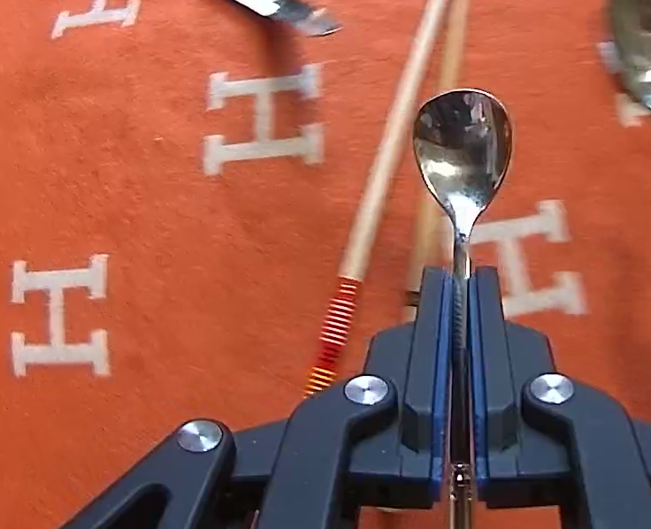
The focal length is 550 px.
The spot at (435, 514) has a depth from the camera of 172 mm.
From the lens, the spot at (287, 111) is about 209 mm away.
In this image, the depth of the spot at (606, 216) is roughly 191 mm.
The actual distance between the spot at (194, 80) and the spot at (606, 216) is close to 177 mm.
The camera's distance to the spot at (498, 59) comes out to 210 mm.
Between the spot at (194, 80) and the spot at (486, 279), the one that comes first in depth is the spot at (486, 279).
